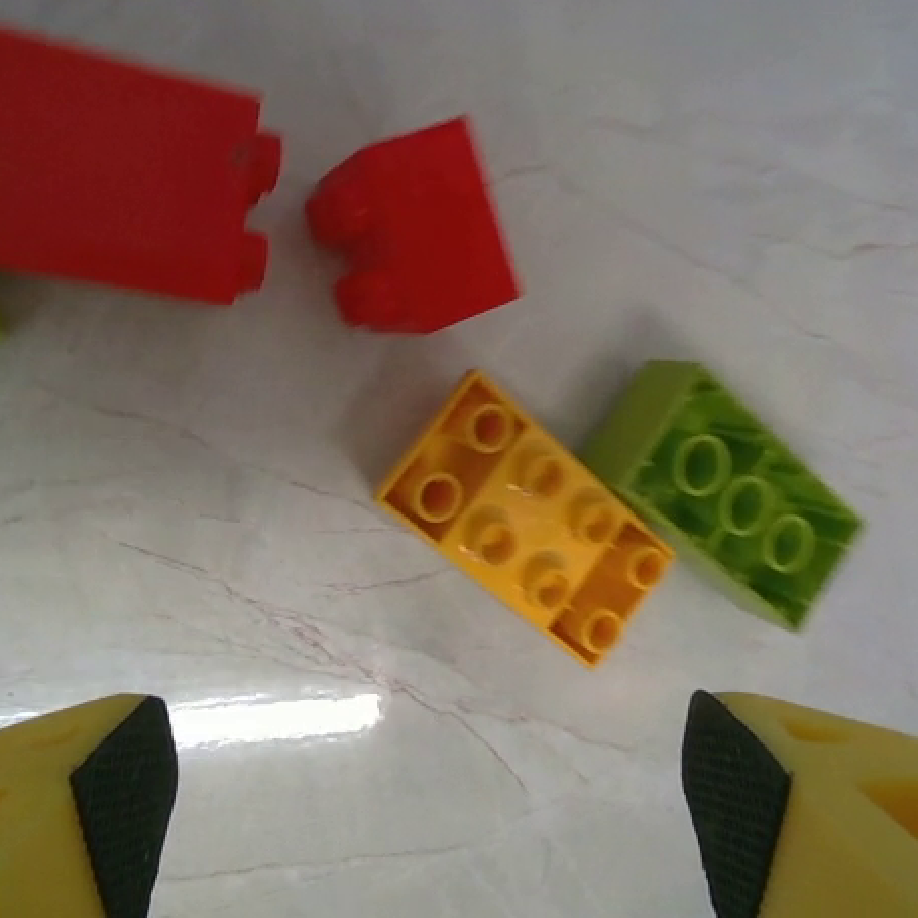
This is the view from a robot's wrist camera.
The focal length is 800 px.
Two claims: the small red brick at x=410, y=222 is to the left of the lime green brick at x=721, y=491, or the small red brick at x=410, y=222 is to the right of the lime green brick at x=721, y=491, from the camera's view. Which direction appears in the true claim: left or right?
Left

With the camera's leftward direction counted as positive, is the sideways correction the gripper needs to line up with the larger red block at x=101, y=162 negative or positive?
Positive

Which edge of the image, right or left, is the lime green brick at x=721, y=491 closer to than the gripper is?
Right

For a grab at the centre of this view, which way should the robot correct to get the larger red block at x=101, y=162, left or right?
Left

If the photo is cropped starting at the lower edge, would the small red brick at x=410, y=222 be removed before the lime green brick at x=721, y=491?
No

